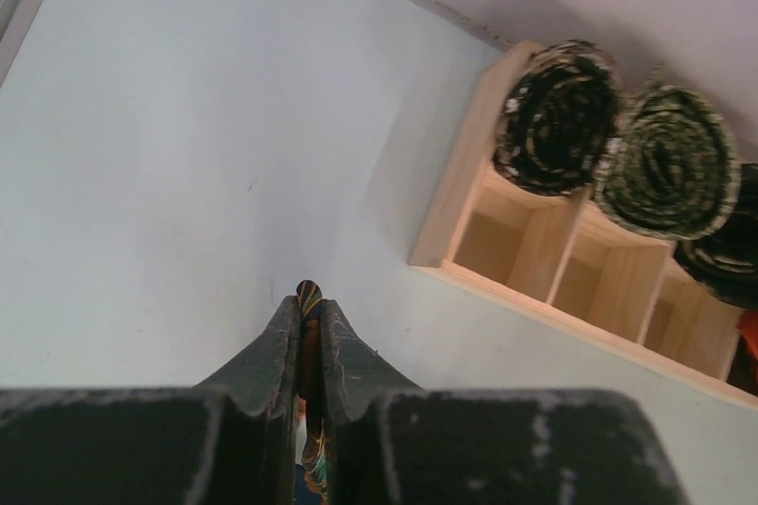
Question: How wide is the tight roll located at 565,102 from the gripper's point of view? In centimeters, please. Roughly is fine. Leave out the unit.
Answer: 6

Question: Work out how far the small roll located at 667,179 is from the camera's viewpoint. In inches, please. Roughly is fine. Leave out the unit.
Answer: 11

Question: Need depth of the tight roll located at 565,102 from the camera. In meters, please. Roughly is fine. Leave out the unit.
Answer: 0.25

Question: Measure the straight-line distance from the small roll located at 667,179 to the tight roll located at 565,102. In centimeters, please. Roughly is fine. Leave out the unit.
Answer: 9

